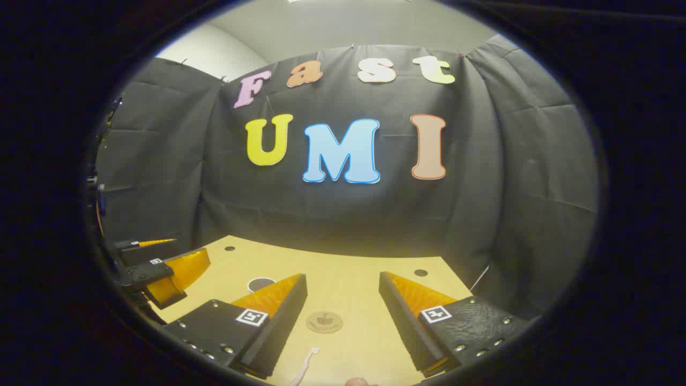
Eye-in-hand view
(1) Checking: how far is the spot at pixel (x=424, y=235) from my camera right now? Roughly is fine.
Solution: 66 cm
(2) Can you tell how far the round wooden coaster at (x=325, y=322) is from the camera? Roughly is fine.
Solution: 30 cm
(3) For my depth test, please say which of the spot at pixel (x=336, y=233) and the spot at pixel (x=375, y=263) is the farther object.
Solution: the spot at pixel (x=336, y=233)
(4) Looking at this photo, what's the depth of the spot at pixel (x=211, y=128)? Roughly is fine.
Solution: 74 cm
(5) i need the depth for the spot at pixel (x=274, y=227)
Roughly is fine.
Solution: 78 cm
(6) Looking from the camera, how much further away is the spot at pixel (x=199, y=219) than the spot at pixel (x=401, y=144)? Roughly is fine.
Solution: 24 cm
(7) How far is the spot at pixel (x=211, y=128) located from the round wooden coaster at (x=325, y=322)? Roughly is fine.
Solution: 120 cm
